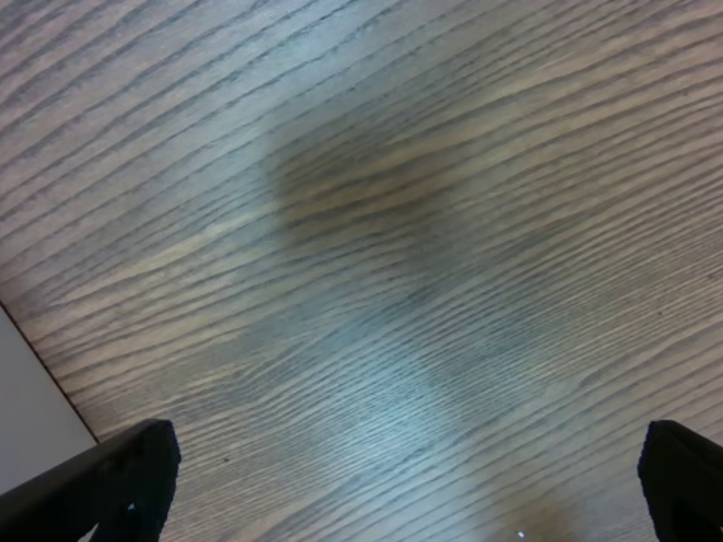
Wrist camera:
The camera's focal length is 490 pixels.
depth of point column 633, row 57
216 mm
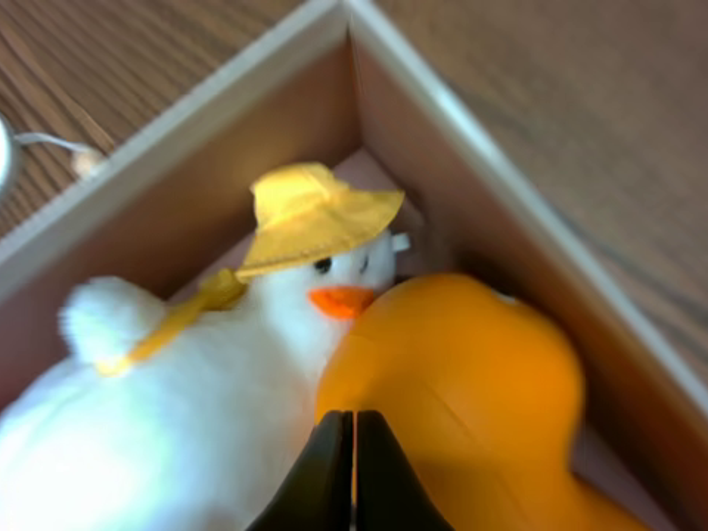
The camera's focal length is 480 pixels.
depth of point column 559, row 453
107 mm
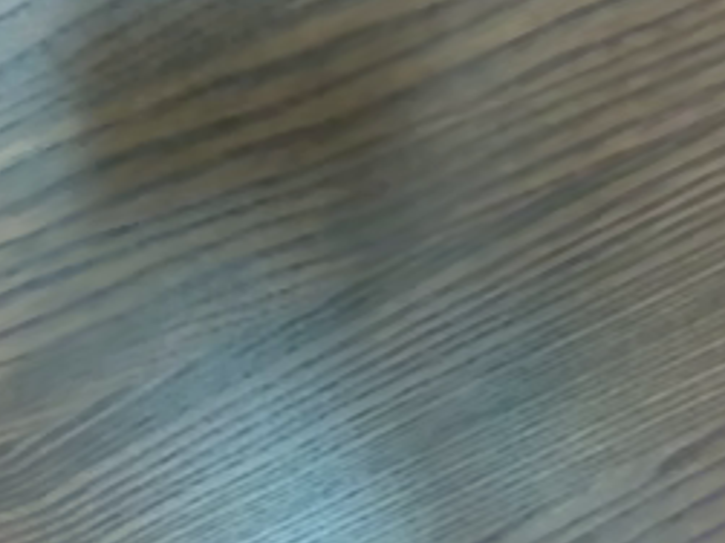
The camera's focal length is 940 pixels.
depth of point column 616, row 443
281 mm
